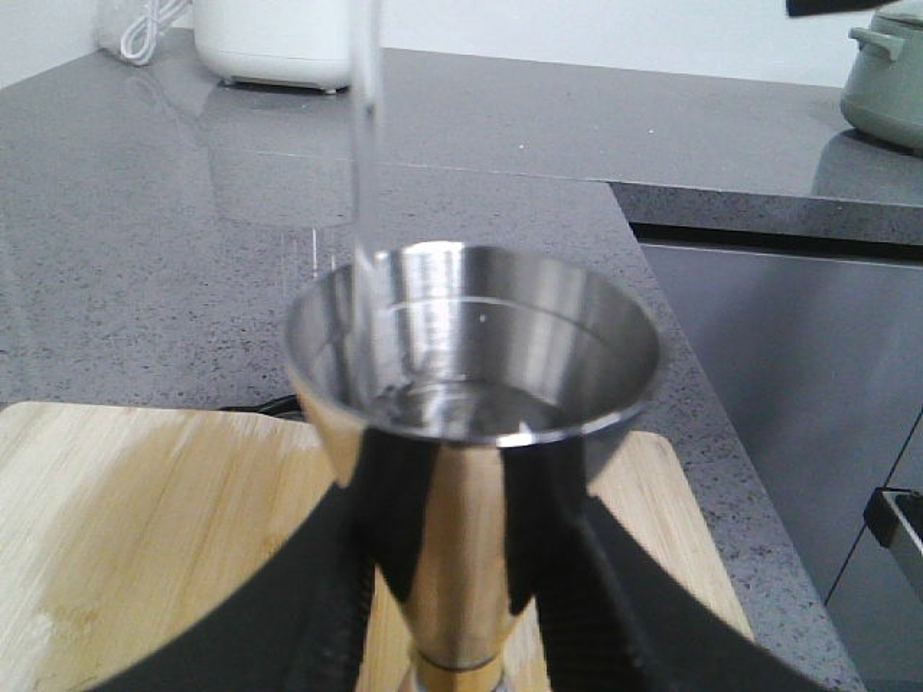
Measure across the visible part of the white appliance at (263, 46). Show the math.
True size ≈ 17.6 cm
Edge pixels: (196, 46), (348, 46)
Size in the image = 348 - 196 = 152 px
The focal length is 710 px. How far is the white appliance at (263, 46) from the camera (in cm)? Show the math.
Distance from the camera = focal length × true size / size in the image = 710 × 17.6 / 152 = 82.2 cm
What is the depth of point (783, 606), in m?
0.259
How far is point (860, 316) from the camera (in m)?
0.742
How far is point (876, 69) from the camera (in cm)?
86.2
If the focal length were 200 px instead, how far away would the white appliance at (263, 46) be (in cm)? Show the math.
Distance from the camera = focal length × true size / size in the image = 200 × 17.6 / 152 = 23.2 cm
